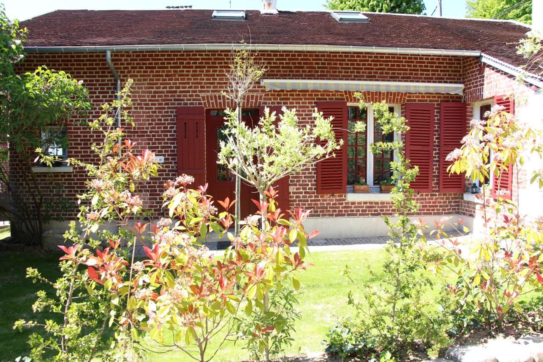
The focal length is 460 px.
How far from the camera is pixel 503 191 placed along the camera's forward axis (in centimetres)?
418

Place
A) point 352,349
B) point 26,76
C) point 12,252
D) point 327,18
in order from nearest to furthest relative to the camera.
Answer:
point 352,349 < point 26,76 < point 12,252 < point 327,18

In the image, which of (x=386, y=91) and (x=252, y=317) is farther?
(x=386, y=91)

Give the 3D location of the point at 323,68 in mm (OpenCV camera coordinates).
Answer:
(1067, -2336, 9500)

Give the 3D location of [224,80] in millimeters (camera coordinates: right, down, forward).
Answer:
(-951, -2022, 9227)

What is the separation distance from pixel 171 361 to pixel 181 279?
1.63m

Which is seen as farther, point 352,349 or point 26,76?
point 26,76

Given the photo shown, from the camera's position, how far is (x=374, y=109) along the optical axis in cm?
445

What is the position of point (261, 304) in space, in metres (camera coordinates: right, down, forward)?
(-0.06, 0.80, 2.99)

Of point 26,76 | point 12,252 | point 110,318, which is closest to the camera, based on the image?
point 110,318

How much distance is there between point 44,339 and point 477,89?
28.6 ft

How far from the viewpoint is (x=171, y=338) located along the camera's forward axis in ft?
15.6

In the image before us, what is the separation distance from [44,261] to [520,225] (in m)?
7.40

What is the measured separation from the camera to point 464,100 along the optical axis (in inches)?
391

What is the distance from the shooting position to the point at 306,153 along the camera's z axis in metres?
6.09

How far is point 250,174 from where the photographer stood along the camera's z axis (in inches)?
223

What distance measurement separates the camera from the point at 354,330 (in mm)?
3922

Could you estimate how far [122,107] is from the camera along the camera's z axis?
29.8 ft

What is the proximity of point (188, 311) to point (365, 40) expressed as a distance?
26.4ft

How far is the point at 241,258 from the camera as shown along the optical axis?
3145 mm

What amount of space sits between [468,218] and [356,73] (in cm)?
387

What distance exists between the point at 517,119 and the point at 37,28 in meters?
10.0

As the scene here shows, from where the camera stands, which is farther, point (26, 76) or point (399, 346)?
point (26, 76)
